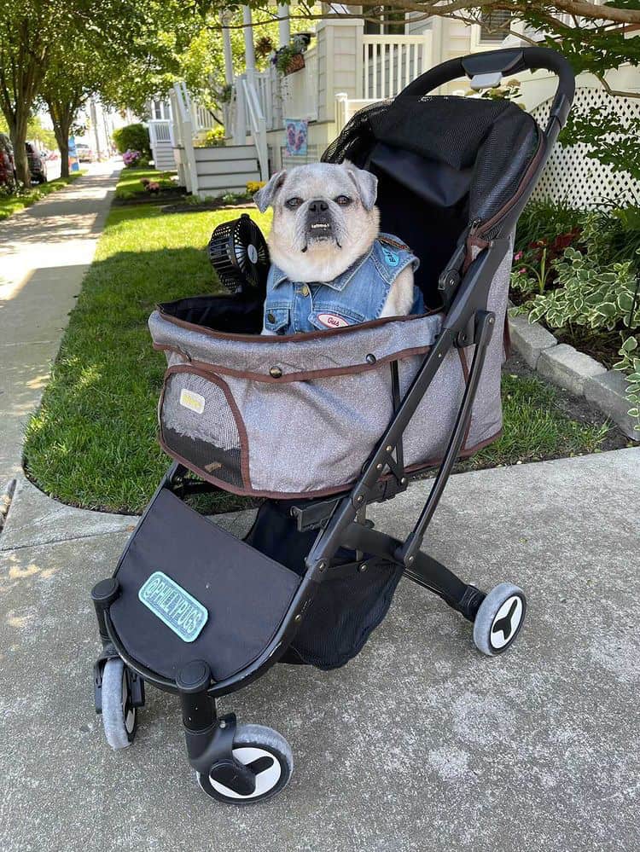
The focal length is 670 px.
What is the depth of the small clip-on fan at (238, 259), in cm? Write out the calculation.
Opposite edges: (243, 213), (243, 294)
Physical size: about 24.7 cm
Size in the image = 294 - 213 = 81 px
Depth = focal length * physical size / size in the image = 670 * 24.7 / 81 = 204.3 cm
